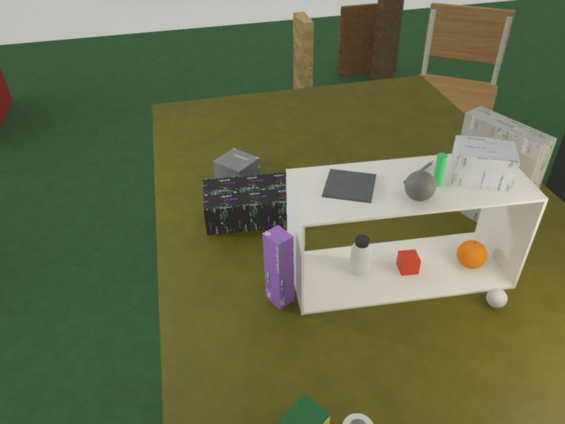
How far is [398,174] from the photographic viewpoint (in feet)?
3.31

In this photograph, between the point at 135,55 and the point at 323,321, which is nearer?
the point at 323,321

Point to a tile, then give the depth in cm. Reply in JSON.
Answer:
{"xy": [349, 186], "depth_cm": 97.1}

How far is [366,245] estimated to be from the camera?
1062 millimetres

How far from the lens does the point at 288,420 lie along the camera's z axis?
0.81 metres

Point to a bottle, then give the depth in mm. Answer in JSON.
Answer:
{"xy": [360, 256], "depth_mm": 1072}

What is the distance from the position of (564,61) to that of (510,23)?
6.763 feet

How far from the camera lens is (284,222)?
124.6 centimetres

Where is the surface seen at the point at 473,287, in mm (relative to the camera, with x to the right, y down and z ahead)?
(407, 160, 1077)

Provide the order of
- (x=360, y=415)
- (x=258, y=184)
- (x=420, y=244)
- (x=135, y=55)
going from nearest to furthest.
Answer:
(x=360, y=415) → (x=420, y=244) → (x=258, y=184) → (x=135, y=55)

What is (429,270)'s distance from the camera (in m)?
1.12

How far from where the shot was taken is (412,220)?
126.9cm

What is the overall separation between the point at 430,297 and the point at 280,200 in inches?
16.01

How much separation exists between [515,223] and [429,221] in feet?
0.82

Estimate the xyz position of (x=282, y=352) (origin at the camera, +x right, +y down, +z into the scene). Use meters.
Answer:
(-0.001, 0.267, 0.958)

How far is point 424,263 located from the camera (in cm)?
113.8

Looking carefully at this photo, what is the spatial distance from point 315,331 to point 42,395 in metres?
1.31

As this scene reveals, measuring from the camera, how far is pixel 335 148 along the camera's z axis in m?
1.56

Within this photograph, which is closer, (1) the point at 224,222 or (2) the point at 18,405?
(1) the point at 224,222
